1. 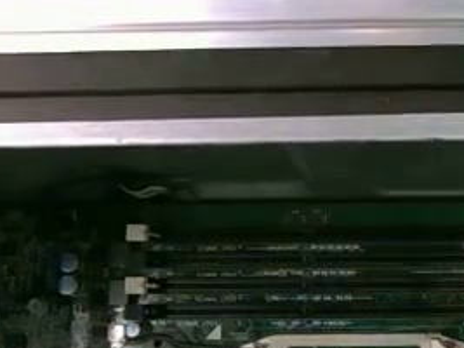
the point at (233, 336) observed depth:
27.5 cm
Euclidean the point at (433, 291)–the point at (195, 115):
16.1 cm
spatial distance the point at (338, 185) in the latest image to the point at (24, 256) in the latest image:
13.4 cm
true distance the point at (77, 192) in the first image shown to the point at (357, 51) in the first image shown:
17.1 cm
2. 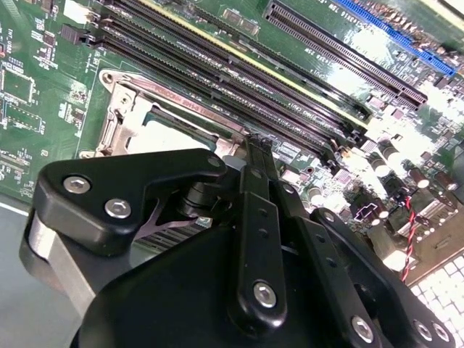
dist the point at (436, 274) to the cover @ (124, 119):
19.8 cm
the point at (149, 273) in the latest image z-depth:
6.4 cm
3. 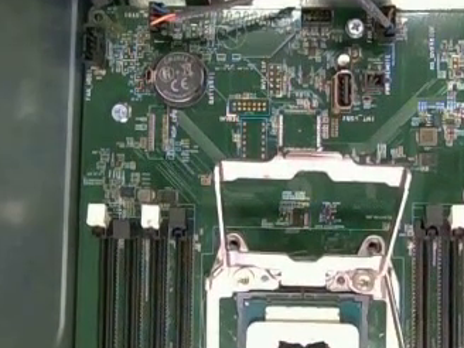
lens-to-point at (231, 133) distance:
22.6 cm
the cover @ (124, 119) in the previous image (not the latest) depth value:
15.7 cm
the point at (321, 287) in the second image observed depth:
7.4 cm
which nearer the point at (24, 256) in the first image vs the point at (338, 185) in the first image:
the point at (338, 185) in the first image
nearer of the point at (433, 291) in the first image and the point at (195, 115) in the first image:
the point at (195, 115) in the first image
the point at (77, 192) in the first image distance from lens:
27.9 cm
